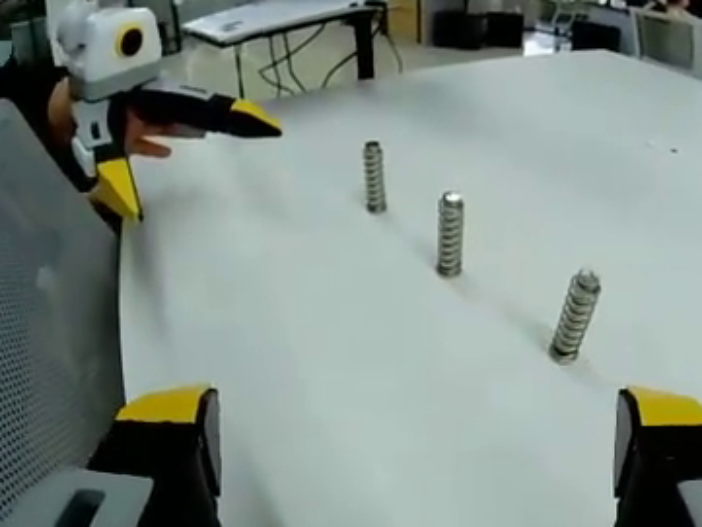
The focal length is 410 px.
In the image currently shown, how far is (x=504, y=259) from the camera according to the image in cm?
26.8

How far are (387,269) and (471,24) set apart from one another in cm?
508.3

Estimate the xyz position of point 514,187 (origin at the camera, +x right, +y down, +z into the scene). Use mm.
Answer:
(146, -67, 343)

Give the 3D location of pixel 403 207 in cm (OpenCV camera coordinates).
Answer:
(4.3, -4.6, 33.5)

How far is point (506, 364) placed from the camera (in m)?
0.201

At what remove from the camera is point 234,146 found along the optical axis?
1.611 feet

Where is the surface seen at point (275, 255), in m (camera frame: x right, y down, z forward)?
(-0.056, -0.005, 0.302)

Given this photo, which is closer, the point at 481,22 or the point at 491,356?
the point at 491,356

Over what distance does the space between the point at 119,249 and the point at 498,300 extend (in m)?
0.321

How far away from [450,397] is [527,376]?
42 millimetres

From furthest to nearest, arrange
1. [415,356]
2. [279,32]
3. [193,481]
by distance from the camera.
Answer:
[279,32] > [415,356] > [193,481]

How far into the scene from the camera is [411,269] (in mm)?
273

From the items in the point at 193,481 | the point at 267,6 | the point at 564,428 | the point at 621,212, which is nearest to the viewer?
the point at 193,481

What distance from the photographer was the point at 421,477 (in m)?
0.161

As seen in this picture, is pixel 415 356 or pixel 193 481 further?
pixel 415 356

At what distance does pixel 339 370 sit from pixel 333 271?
0.083 m

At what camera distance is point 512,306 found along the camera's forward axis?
23.4cm

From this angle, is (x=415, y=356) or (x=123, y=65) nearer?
(x=415, y=356)

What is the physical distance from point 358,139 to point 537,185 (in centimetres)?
21.7

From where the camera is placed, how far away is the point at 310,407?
199 millimetres

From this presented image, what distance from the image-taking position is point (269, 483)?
0.547ft

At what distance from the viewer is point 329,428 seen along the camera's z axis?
0.614 ft

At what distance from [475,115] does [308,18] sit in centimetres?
26.2
